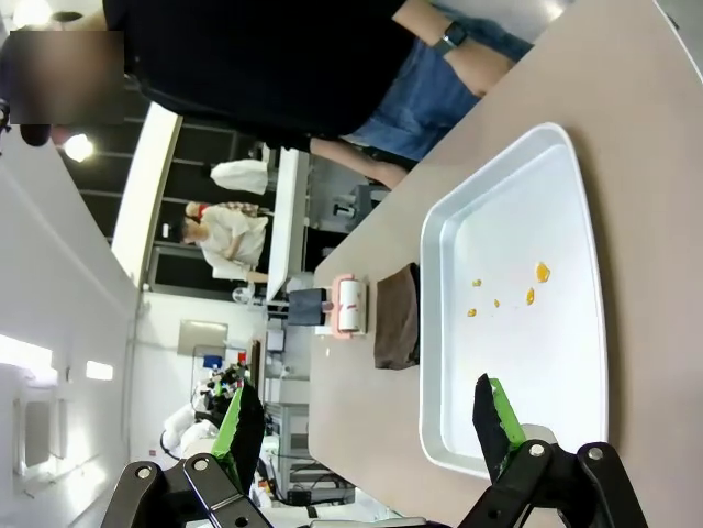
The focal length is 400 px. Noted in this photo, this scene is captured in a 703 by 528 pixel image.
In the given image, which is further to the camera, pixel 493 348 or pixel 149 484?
pixel 493 348

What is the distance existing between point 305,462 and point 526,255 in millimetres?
2307

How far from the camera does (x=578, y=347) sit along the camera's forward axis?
325mm

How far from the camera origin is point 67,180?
277.8cm

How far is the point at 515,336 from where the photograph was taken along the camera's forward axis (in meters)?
0.410

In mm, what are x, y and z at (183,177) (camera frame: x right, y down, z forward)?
(-2770, -1553, 6120)

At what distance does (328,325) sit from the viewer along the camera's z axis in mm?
876

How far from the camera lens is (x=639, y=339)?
0.858ft

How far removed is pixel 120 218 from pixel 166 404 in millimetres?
2893

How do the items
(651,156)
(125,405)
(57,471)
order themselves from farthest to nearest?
(125,405) → (57,471) → (651,156)

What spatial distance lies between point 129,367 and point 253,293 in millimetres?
2189

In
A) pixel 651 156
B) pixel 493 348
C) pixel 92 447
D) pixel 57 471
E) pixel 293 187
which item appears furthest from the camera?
pixel 92 447

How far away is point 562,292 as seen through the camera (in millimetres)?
353

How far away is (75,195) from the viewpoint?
9.798ft

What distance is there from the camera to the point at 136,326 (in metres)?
5.307

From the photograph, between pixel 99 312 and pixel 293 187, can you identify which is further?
pixel 99 312

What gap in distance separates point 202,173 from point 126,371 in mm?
3380

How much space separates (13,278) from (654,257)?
3081 mm

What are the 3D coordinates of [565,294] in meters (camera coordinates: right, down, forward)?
(0.206, 0.022, 0.349)

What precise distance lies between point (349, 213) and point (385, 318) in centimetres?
192.3

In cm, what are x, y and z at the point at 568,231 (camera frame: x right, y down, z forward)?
(21.2, -3.9, 35.3)

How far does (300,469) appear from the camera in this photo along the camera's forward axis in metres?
2.308

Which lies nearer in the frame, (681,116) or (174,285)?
(681,116)
